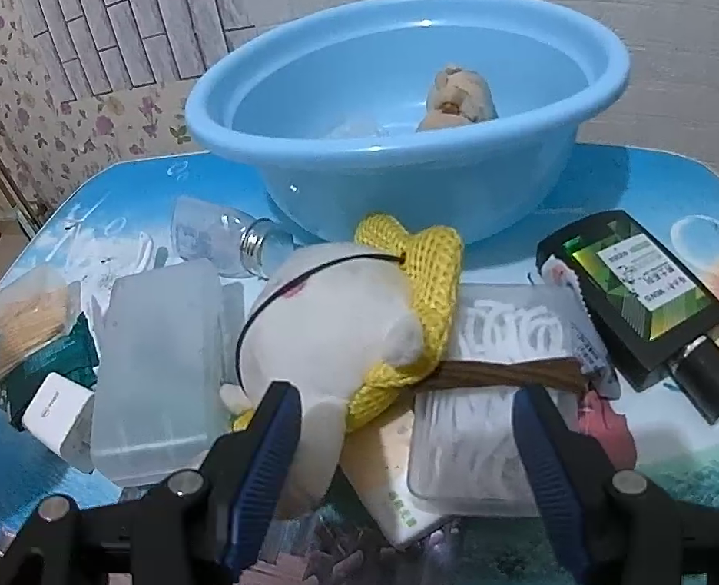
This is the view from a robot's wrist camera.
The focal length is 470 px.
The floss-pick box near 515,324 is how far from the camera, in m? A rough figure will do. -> Approximately 0.16 metres
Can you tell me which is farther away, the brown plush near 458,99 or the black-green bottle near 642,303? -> The brown plush
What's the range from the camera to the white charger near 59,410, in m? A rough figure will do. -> Approximately 0.20 metres
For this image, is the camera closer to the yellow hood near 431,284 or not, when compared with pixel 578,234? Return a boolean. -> True
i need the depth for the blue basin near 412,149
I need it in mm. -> Approximately 160 millimetres
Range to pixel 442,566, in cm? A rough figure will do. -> Approximately 15 centimetres
